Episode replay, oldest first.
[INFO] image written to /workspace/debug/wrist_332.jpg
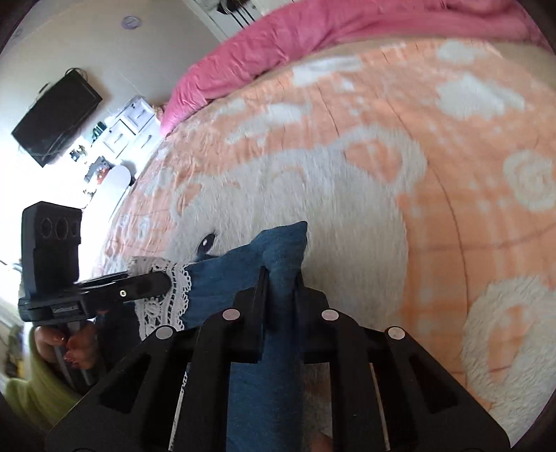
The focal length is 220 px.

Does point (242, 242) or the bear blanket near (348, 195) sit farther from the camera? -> point (242, 242)
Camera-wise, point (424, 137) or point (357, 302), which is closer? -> point (357, 302)
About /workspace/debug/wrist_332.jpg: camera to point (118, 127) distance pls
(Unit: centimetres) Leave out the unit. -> 111.6
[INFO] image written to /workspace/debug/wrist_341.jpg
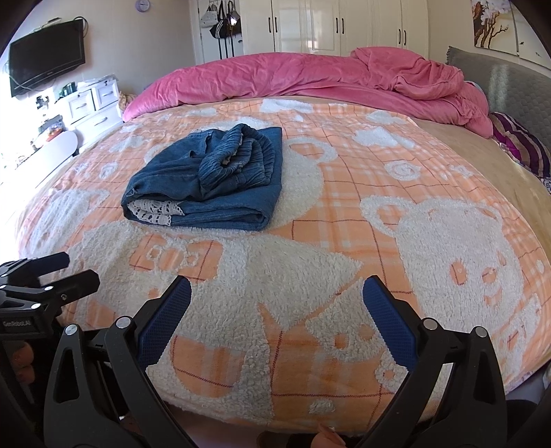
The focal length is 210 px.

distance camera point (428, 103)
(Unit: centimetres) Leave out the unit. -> 54.8
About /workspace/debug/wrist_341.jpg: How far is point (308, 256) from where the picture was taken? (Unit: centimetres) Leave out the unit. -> 17.6
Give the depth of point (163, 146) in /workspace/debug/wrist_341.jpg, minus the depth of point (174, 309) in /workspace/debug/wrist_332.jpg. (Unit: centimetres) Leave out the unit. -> 23.8
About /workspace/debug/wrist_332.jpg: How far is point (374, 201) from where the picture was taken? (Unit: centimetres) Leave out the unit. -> 15.8
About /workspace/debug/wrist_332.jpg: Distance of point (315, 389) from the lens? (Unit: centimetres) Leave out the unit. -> 10.6
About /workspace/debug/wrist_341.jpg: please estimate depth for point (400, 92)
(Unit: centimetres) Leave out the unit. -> 56.9
